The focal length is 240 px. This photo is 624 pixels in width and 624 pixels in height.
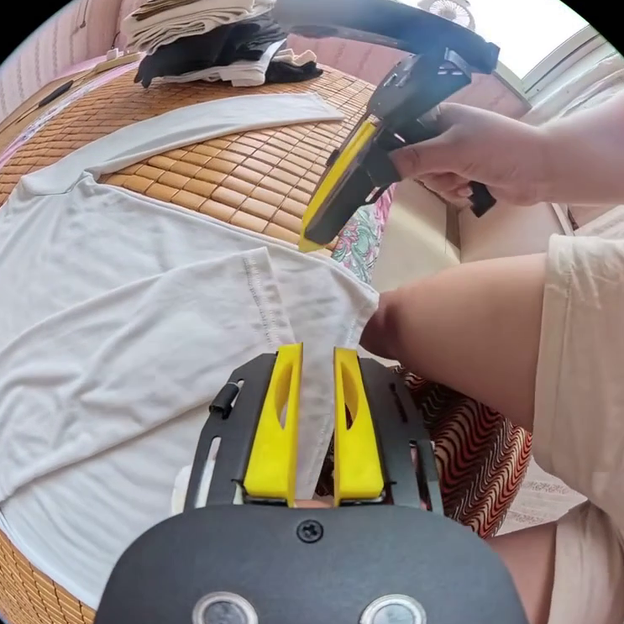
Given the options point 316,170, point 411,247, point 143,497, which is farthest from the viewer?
point 411,247

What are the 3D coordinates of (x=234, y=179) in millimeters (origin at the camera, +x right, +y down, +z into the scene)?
(-105, -184, 292)

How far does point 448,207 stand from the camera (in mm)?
1520

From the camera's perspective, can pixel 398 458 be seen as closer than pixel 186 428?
Yes

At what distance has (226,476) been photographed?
56mm

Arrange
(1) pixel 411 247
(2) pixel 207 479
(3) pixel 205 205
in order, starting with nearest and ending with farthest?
(2) pixel 207 479
(3) pixel 205 205
(1) pixel 411 247

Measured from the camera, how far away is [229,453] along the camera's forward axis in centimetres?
6.3

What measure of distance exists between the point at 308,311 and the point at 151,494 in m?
0.246

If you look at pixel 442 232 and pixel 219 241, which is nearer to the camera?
pixel 219 241

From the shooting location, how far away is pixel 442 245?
130.7cm

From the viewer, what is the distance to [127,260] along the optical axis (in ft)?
0.691

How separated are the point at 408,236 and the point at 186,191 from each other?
1.223 m

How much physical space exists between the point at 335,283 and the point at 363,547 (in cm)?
26.7

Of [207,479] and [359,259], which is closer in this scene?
[207,479]

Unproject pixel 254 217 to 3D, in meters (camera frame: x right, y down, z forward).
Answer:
(-0.070, -0.117, 0.276)

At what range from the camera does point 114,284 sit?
0.200 m

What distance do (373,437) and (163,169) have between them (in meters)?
0.394

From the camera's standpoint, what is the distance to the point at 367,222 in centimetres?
35.1

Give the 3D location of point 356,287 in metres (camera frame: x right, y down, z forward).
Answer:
(0.056, -0.031, 0.295)

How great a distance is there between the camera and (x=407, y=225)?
126.7 centimetres

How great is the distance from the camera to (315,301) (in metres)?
0.266

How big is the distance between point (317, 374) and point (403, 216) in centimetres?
133.3

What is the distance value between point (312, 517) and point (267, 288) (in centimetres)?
22.2
